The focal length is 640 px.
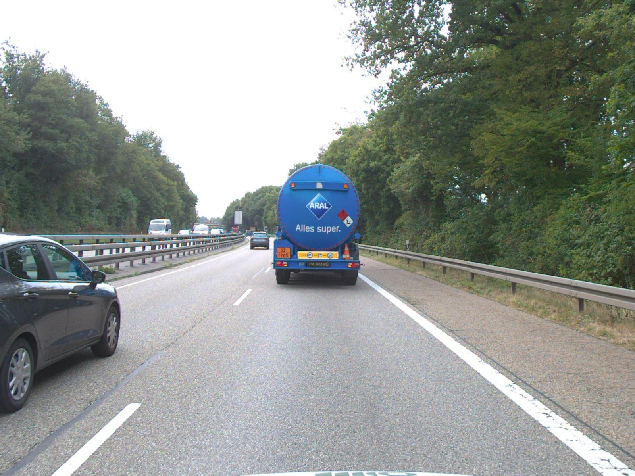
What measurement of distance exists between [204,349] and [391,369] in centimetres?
253

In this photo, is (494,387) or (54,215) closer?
(494,387)

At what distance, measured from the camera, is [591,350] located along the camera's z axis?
8.63 metres

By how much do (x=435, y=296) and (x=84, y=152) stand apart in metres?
52.1

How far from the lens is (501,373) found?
7235 mm

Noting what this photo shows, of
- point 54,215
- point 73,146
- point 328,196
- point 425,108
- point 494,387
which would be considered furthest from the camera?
point 54,215

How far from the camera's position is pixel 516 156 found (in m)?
24.1

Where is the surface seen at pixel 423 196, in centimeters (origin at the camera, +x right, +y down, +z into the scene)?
(687, -256, 4139)

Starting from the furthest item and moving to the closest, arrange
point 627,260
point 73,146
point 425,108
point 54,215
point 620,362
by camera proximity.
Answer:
point 54,215
point 73,146
point 425,108
point 627,260
point 620,362

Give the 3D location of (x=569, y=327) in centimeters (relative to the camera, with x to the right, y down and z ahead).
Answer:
(429, 145, 1082)

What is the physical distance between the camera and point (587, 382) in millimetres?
6795

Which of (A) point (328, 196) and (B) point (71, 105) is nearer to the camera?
(A) point (328, 196)

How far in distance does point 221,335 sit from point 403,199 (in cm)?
3893

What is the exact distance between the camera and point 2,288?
539 cm

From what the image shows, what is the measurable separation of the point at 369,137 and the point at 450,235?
1318 inches

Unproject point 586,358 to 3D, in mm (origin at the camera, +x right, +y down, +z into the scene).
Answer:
(3420, 1461, 8080)

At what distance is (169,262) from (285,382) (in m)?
23.9

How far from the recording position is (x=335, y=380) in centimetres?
678

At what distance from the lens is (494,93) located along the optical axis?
28.2 metres

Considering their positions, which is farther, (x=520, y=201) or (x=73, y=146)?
(x=73, y=146)

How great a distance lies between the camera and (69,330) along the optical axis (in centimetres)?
653

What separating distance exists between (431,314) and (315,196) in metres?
5.99

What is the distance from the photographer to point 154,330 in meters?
10.0
